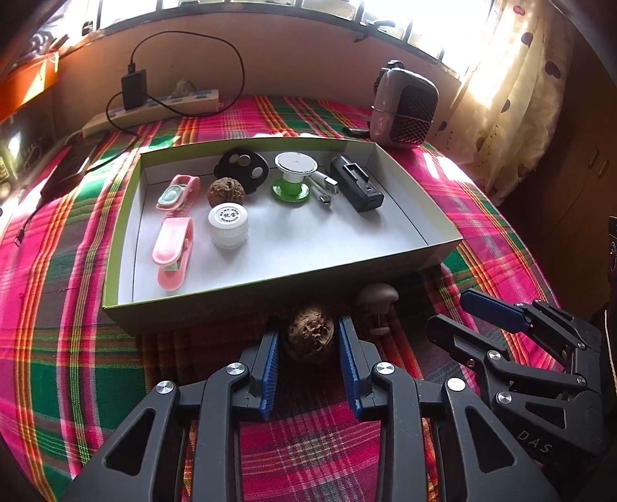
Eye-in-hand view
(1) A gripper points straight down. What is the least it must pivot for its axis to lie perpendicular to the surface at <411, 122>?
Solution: 86°
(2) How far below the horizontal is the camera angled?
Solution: 49°
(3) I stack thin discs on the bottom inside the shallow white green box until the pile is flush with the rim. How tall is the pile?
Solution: 0.04 m
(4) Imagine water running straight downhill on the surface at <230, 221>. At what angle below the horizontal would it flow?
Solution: 0°
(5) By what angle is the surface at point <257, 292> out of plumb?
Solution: 0°
